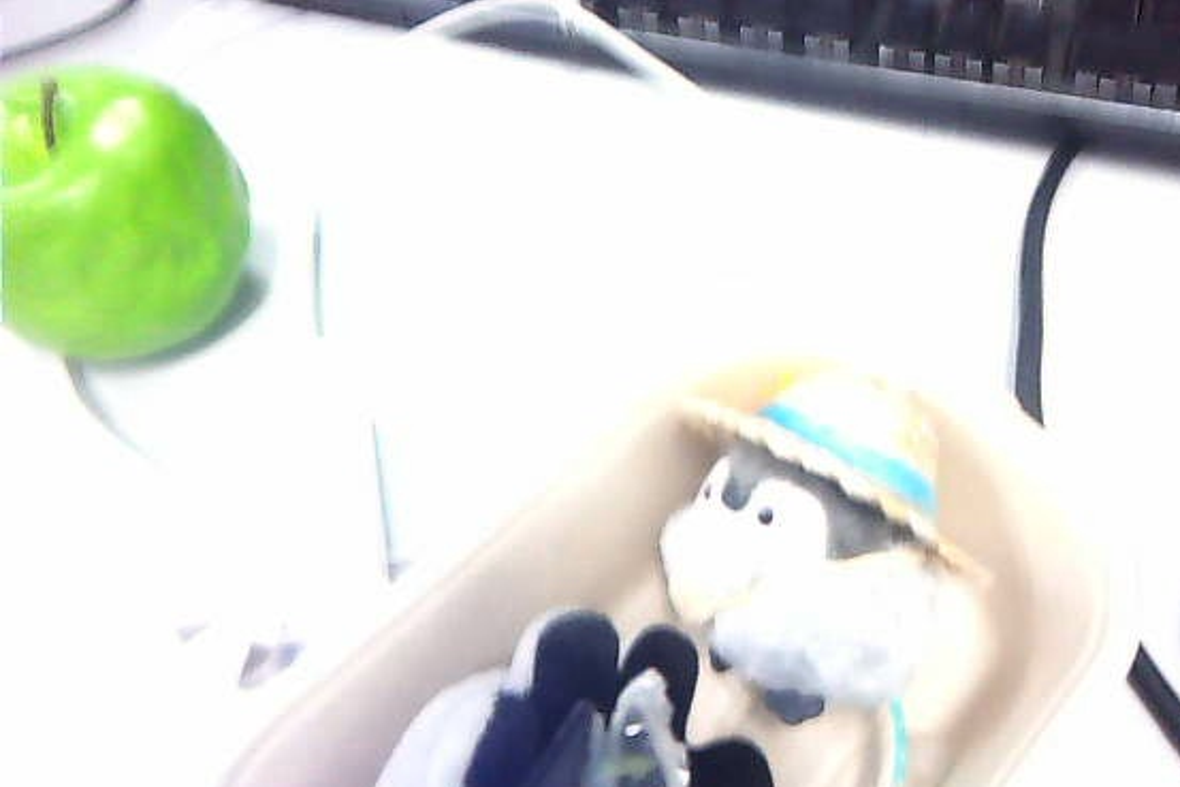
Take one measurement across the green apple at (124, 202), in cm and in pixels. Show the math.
Actual span ≈ 7.9 cm
Edge pixels: (124, 71), (124, 357)
Span in pixels = 357 − 71 = 286 px
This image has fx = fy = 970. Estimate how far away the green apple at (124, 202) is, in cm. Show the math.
Distance from the camera = focal length × actual span ÷ span in pixels = 970 × 7.9 ÷ 286 = 26.8 cm
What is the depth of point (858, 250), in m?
0.31
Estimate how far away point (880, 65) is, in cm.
32.9
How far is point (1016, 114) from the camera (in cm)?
32.8
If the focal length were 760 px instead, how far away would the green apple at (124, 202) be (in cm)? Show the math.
Distance from the camera = focal length × actual span ÷ span in pixels = 760 × 7.9 ÷ 286 = 21.0 cm
